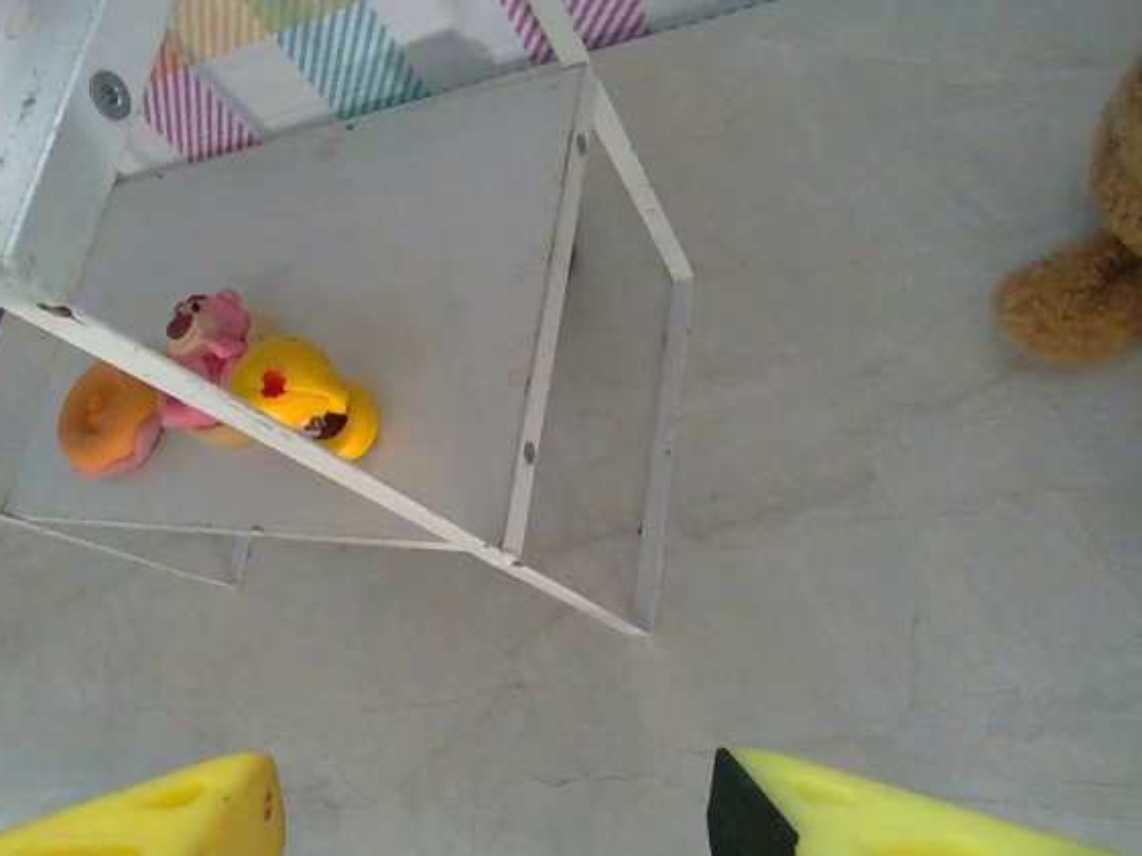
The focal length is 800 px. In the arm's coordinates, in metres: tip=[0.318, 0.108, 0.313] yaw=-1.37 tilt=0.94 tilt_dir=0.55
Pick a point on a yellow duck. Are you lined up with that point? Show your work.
Yellow duck: pixel (285, 377)
Spot straight below the gripper: (790, 816)
Gap right in the picture ≈ -0.114 m
Gap up in the picture ≈ 0.135 m
Picture right, in the arm's axes = (cos(yaw), sin(yaw)) = (cos(-1.37), sin(-1.37)) = (0.199, -0.980)
Picture up, in the arm's axes = (-sin(yaw), cos(yaw)) = (0.980, 0.199)
Move = gap right * picture right + gap up * picture up = -0.114 * (0.199, -0.980) + 0.135 * (0.980, 0.199) = (0.110, 0.139) m
New position = tip + move = (0.318, 0.108) + (0.110, 0.139) = (0.428, 0.247) m
Length of the move = sqrt(0.110^2 + 0.139^2) = 0.177 m
Lined up (within 0.02 m)? 0.177 >= 0.02, so no
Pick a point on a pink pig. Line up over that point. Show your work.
Pink pig: pixel (210, 324)
Spot straight below the gripper: (790, 816)
Gap right in the picture ≈ -0.169 m
Gap up in the picture ≈ 0.182 m
Picture right, in the arm's axes = (cos(yaw), sin(yaw)) = (cos(-1.37), sin(-1.37)) = (0.199, -0.980)
Picture up, in the arm's axes = (-sin(yaw), cos(yaw)) = (0.980, 0.199)
Move = gap right * picture right + gap up * picture up = -0.169 * (0.199, -0.980) + 0.182 * (0.980, 0.199) = (0.145, 0.202) m
New position = tip + move = (0.318, 0.108) + (0.145, 0.202) = (0.463, 0.310) m
Length of the move = sqrt(0.145^2 + 0.202^2) = 0.249 m
Lined up already (within 0.02 m)? 0.249 >= 0.02, so no
